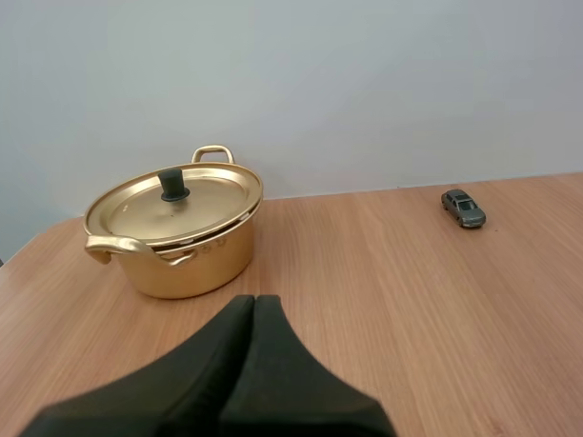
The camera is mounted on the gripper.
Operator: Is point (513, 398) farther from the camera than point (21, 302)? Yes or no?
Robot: No.
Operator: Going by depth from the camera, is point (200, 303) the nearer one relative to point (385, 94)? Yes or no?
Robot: Yes.
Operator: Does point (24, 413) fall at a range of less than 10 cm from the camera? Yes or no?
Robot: No.
